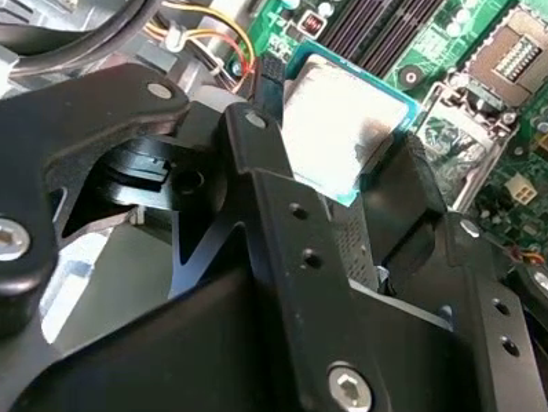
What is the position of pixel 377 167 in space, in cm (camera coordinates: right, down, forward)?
(2.9, -1.1, 15.1)

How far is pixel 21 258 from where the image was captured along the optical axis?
6.4 cm

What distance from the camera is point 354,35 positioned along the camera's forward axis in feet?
0.821

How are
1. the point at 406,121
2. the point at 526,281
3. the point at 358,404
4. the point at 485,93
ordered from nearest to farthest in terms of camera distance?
1. the point at 358,404
2. the point at 526,281
3. the point at 406,121
4. the point at 485,93

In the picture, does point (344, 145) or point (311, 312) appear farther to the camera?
point (344, 145)

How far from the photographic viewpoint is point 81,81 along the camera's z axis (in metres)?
0.097

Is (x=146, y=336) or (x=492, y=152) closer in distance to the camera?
(x=146, y=336)

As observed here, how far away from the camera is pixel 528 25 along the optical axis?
0.804ft

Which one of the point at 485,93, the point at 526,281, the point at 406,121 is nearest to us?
the point at 526,281

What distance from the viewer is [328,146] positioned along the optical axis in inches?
5.85

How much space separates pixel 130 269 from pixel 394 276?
7.60 inches

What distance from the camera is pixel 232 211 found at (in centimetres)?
9.5

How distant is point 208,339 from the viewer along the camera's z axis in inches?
2.78

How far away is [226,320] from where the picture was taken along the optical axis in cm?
7.4

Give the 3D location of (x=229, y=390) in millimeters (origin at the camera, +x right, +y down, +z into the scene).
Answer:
(-5, 22, 66)

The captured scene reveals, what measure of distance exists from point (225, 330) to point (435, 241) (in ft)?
0.206

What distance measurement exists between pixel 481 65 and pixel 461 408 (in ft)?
0.716

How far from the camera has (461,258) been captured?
11.0 centimetres

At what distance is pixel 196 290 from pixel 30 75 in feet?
0.404

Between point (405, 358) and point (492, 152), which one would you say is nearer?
point (405, 358)

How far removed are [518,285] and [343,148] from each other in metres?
0.058

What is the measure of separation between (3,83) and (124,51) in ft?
0.367

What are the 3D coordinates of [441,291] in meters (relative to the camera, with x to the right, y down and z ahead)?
(0.032, 0.016, 0.105)
